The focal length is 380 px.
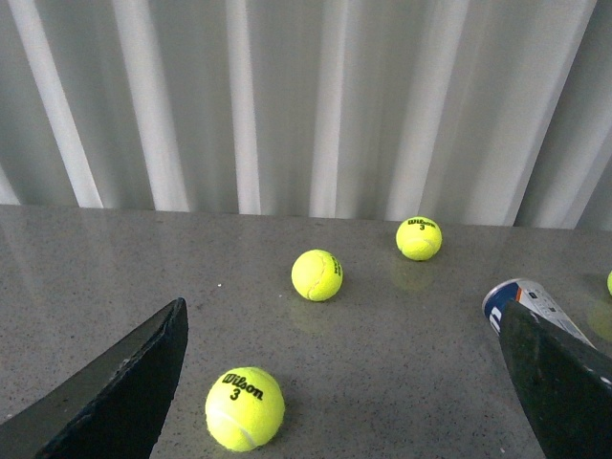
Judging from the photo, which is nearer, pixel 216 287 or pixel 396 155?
pixel 216 287

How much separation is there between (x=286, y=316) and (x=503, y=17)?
1.703ft

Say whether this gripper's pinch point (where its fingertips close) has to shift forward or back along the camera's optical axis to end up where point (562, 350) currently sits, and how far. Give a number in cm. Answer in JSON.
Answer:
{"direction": "back", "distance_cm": 2.4}

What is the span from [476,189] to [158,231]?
566 mm

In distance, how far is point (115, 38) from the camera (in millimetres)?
560

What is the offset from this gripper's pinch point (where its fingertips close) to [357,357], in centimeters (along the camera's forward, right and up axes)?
(33.3, 5.0, -11.8)

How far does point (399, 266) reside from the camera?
596 millimetres

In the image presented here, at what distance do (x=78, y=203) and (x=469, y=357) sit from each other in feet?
2.302

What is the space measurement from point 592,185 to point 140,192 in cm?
82.6

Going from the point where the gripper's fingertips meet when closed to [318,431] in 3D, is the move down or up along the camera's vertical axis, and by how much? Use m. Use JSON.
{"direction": "down", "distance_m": 0.162}

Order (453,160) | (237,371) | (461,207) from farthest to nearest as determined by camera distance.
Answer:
(461,207), (453,160), (237,371)

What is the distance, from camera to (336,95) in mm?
581

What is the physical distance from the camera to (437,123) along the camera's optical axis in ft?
1.988

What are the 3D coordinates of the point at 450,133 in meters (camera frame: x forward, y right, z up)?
(0.622, 0.238, 0.166)

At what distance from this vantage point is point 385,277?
56.8 centimetres

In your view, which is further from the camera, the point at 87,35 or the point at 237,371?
the point at 87,35

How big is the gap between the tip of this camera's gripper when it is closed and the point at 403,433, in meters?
0.316

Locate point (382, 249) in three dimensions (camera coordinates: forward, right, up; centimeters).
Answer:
(63.9, 12.9, -2.3)

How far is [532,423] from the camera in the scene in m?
0.088

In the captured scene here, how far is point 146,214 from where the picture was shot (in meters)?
0.692

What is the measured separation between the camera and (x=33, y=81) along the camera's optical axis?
0.593 meters

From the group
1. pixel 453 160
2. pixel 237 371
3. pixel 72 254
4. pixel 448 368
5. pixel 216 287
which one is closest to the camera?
pixel 237 371

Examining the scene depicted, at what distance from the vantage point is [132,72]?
0.573m

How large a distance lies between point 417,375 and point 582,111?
0.520 m

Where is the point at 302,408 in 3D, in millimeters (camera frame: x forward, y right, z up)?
(375, -3, -171)

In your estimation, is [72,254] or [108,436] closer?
[108,436]

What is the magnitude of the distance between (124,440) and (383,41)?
59.8 centimetres
